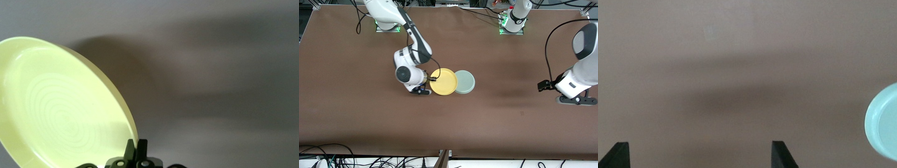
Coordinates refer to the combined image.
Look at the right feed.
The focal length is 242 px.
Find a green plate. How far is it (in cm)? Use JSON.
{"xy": [894, 121], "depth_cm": 48.5}
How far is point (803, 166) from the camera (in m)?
0.533
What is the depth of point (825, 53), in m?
0.499
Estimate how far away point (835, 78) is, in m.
0.504
